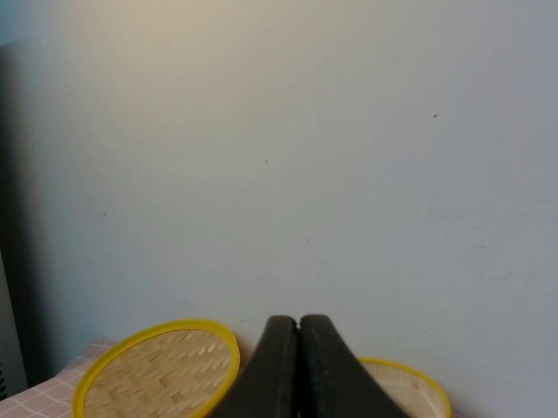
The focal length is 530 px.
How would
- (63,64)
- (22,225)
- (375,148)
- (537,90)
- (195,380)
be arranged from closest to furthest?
(537,90)
(375,148)
(195,380)
(63,64)
(22,225)

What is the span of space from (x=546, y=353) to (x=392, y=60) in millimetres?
392

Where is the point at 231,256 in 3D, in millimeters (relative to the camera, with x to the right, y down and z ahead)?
(-79, 78, 866)

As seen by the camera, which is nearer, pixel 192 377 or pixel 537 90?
pixel 537 90

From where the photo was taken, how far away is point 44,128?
3.543 feet

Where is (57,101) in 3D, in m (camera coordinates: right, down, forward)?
(-0.430, -0.209, 1.034)

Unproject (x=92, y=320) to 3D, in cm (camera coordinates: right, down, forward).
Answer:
(-40.6, 24.4, 115.0)

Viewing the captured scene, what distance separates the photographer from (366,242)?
2.351ft

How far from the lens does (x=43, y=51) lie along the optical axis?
3.342 ft

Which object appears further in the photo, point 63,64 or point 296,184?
point 63,64

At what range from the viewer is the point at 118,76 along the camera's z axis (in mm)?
915

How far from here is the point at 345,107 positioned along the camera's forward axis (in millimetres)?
683

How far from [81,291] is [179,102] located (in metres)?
0.535

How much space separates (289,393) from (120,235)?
98.5 centimetres

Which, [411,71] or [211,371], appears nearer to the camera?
[411,71]

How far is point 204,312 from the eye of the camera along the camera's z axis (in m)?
0.939

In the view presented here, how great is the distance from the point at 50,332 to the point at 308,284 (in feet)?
2.559

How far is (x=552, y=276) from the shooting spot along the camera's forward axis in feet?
1.953

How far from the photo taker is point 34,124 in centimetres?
109.6

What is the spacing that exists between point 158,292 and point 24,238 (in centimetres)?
43.6

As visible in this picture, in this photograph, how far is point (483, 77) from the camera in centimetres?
58.0

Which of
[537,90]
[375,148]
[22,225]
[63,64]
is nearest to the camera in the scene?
[537,90]

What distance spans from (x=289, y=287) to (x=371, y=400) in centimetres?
73.9
